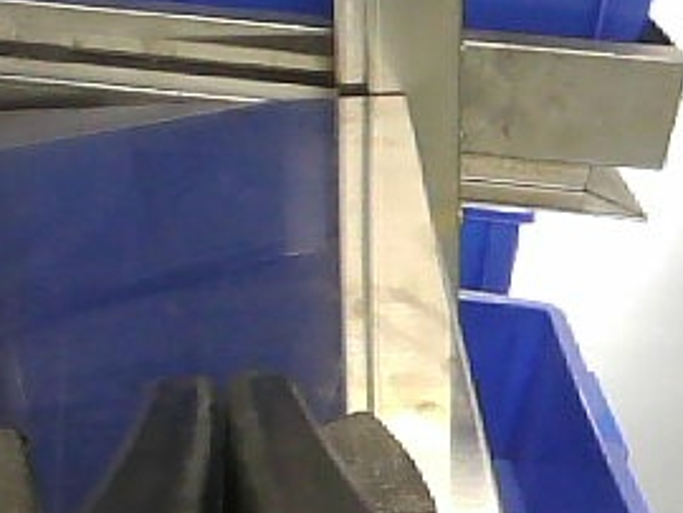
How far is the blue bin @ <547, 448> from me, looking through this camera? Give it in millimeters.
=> 1261 mm
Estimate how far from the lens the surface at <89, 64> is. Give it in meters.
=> 0.676 m
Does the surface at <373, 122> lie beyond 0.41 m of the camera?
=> yes
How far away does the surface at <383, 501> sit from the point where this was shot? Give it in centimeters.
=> 33.5 cm
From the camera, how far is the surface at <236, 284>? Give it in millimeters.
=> 474 mm
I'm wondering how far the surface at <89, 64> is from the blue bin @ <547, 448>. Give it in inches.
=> 28.9 in
